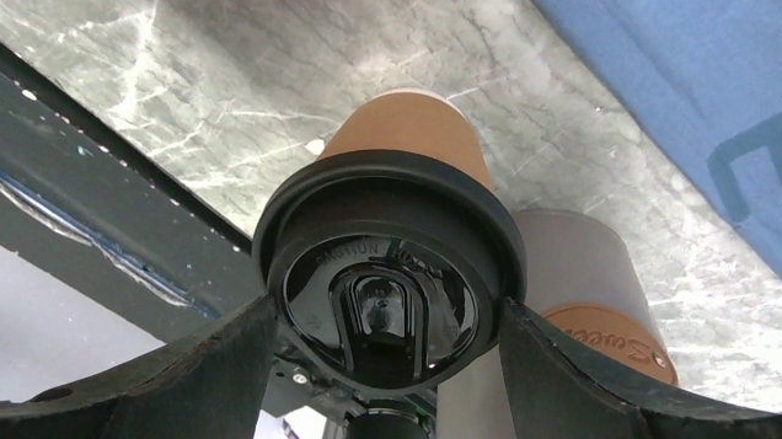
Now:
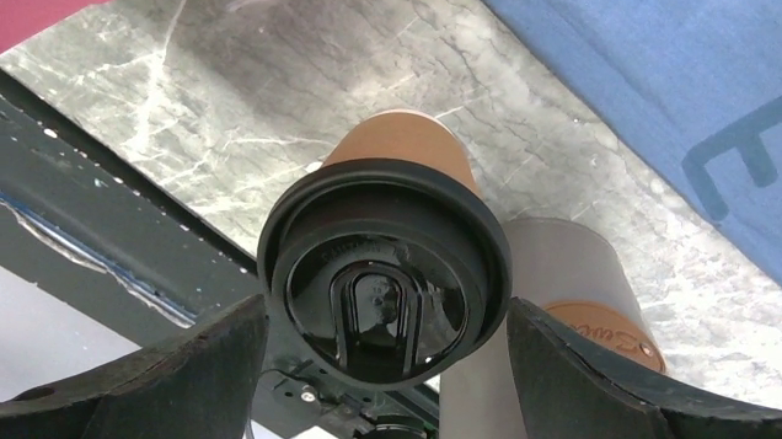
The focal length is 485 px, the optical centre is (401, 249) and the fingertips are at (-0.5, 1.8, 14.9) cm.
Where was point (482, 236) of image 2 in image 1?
[496, 238]
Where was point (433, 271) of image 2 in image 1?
[441, 274]
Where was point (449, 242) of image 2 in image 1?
[459, 245]
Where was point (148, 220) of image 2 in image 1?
[135, 193]
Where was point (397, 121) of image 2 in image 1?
[407, 103]
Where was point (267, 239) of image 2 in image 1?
[264, 229]
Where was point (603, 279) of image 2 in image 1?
[613, 278]
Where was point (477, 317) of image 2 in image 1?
[488, 322]
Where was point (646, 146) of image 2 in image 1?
[670, 140]
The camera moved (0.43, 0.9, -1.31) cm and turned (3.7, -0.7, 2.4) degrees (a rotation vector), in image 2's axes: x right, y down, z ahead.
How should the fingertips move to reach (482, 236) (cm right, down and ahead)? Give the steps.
Same point in image 1: (496, 238)
Lens distortion: small
Corrected for the turn = (496, 238) rotated by (-3.7, 0.7, -2.4) degrees = (502, 265)
Shift in y = 265 − 236 = 29 px
Pixels from centre = 265 − 249 = 16 px
Depth = (focal length × move down − pixels from centre × move ahead) / shift = (485 × 0.9 − 16 × (-1.31)) / 29 = (436.5 − (-20.96)) / 29 = 457.46 / 29 = 15.8 cm
Right of the camera = (x − centre x) × depth / focal length = (482 − 401) × 15.8 / 485 = 2.6 cm
Down from the camera = (y − centre y) × depth / focal length = (236 − 249) × 15.8 / 485 = -0.4 cm
From the fingertips = (right, down, depth) − fingertips = (2.6, -0.4, 15.8) − (-0.5, 1.8, 14.9) = (3.1, -2.2, 0.9) cm
Between the fingers? no
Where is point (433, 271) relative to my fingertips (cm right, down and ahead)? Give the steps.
Same point in image 1: (441, 274)
Lens distortion: small
Corrected for the turn = (441, 274) rotated by (-3.7, 0.7, -2.4) degrees = (449, 304)
Shift in y = 304 − 271 = 33 px
Pixels from centre = 304 − 249 = 55 px
Depth = (focal length × move down − pixels from centre × move ahead) / shift = (485 × 0.9 − 55 × (-1.31)) / 33 = (436.5 − (-72.05)) / 33 = 508.55 / 33 = 15.4 cm
Right of the camera = (x − centre x) × depth / focal length = (433 − 401) × 15.4 / 485 = 1.0 cm
Down from the camera = (y − centre y) × depth / focal length = (271 − 249) × 15.4 / 485 = 0.7 cm
From the fingertips = (right, down, depth) − fingertips = (1.0, 0.7, 15.4) − (-0.5, 1.8, 14.9) = (1.5, -1.1, 0.5) cm
Between the fingers? maybe
